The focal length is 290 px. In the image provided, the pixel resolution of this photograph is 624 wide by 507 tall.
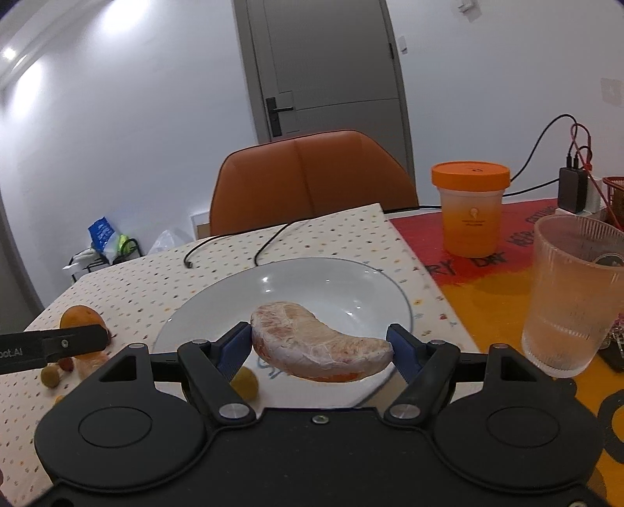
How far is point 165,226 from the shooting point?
1.72 m

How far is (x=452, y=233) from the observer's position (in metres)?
0.33

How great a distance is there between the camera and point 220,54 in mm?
1314

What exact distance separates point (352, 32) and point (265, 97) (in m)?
0.65

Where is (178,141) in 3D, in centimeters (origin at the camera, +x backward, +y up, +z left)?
(-151.2, 70.4, 86.0)

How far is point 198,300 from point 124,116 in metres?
1.86

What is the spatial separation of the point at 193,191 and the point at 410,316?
5.732 ft

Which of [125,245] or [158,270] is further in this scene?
[125,245]

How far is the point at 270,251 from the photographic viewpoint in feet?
1.44

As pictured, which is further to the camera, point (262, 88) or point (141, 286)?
point (262, 88)

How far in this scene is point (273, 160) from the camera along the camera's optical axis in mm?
651

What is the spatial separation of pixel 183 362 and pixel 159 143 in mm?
1866

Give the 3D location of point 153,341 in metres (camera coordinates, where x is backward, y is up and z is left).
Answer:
(-0.268, -0.090, 0.180)

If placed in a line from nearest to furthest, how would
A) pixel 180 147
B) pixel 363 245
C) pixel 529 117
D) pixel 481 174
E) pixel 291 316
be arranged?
pixel 291 316 → pixel 481 174 → pixel 363 245 → pixel 529 117 → pixel 180 147

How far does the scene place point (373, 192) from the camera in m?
0.66

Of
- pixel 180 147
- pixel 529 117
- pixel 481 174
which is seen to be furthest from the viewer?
pixel 180 147

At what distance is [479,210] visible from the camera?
11.63 inches

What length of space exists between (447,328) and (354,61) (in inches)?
65.64

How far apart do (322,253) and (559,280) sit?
12.05 inches

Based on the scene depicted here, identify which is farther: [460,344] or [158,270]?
[158,270]

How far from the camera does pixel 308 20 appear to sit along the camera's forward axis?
49.81 inches

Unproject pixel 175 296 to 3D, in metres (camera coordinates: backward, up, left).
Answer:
(-0.355, -0.052, 0.195)

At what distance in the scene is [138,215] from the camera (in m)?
1.67
